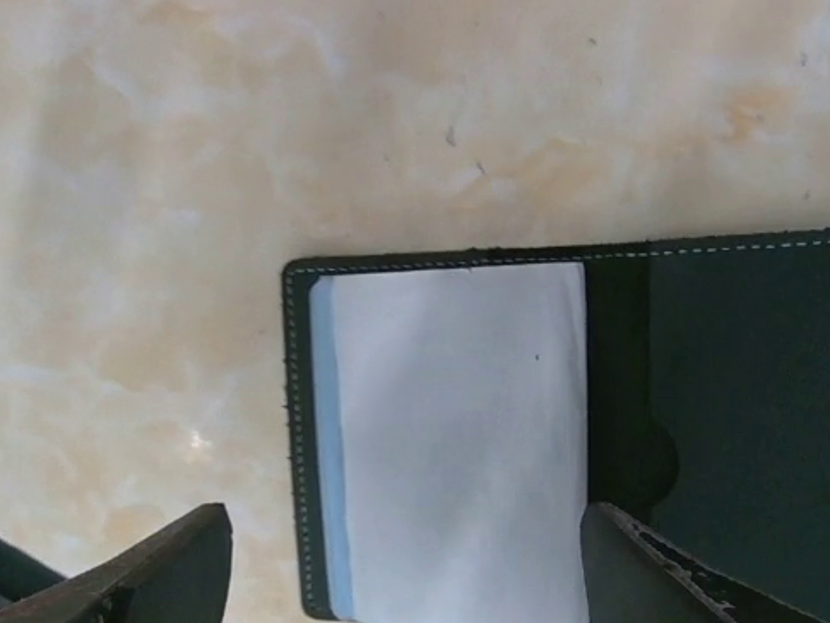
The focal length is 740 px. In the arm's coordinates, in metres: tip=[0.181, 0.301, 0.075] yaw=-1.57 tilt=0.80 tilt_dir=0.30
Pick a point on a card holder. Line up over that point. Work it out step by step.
Card holder: at (758, 334)
Going straight down, the gripper lands at: (455, 477)
Offset right in the image ≈ 0.070 m
Offset up in the image ≈ 0.037 m
Image right, in the arm's axes = (cos(yaw), sin(yaw)) = (cos(-1.57), sin(-1.57)) = (0.001, -1.000)
Image up, in the arm's axes = (-sin(yaw), cos(yaw)) = (1.000, 0.001)
Move = offset right × image right + offset up × image up = 0.070 × (0.001, -1.000) + 0.037 × (1.000, 0.001) = (0.037, -0.070) m
Goal = tip + move = (0.181, 0.301) + (0.037, -0.070) = (0.218, 0.231) m
Distance to move = √(0.037² + (-0.070)²) = 0.079 m
Lined up to begin with (within 0.02 m)? 0.079 ≥ 0.02, so no
